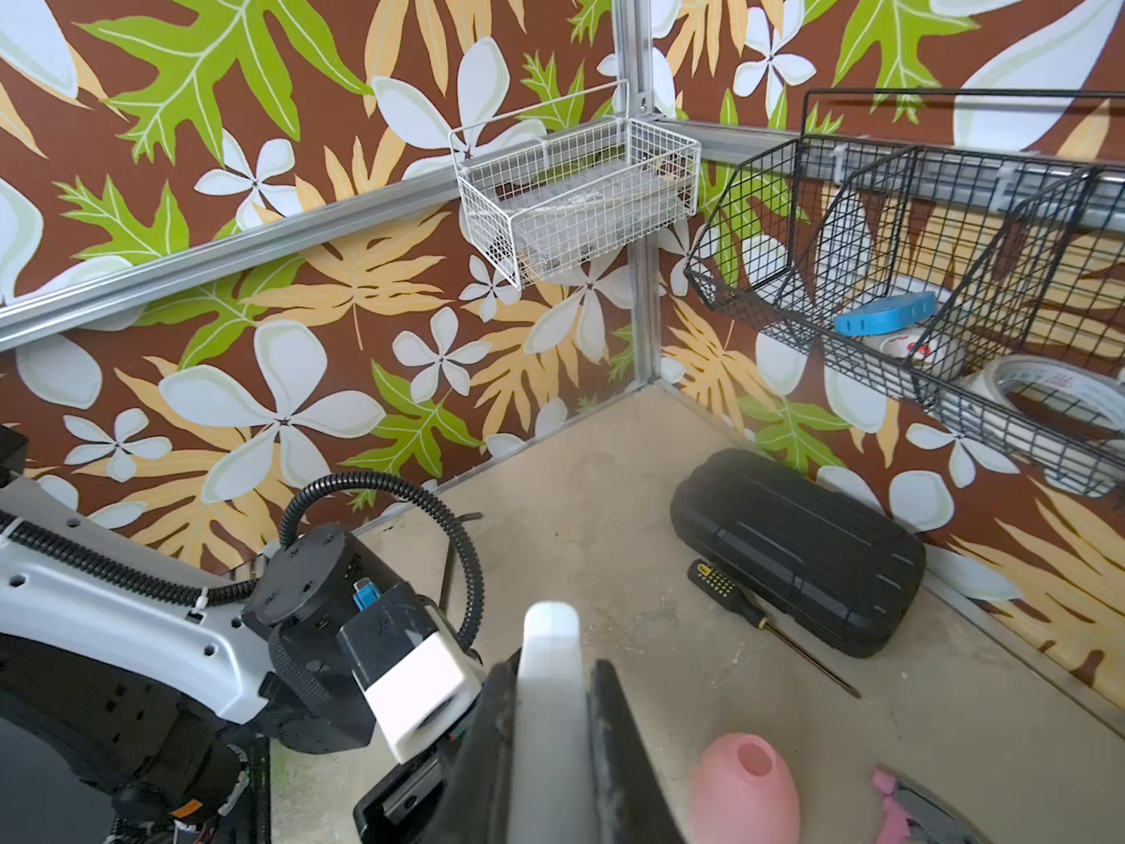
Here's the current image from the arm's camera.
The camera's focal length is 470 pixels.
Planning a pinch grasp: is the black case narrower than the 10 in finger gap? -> Yes.
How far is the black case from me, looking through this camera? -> 20.2 in.
